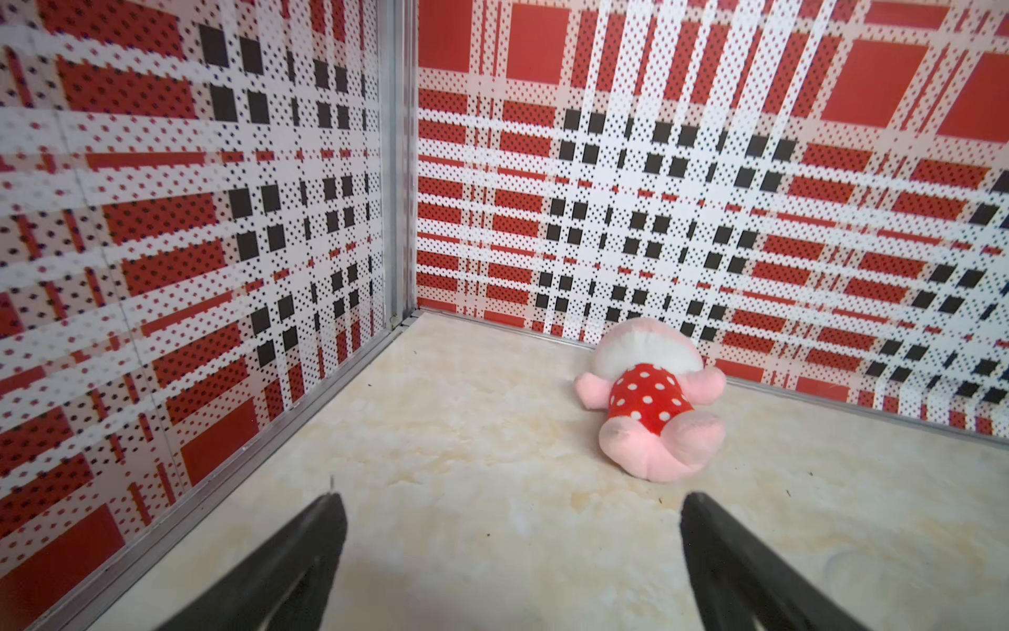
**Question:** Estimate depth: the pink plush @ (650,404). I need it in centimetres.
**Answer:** 30.5 cm

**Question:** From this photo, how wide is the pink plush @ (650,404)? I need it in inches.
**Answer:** 6.0 in

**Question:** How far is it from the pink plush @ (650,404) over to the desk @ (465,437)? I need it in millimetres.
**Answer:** 168 mm

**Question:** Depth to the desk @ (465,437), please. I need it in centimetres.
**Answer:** 32.9 cm

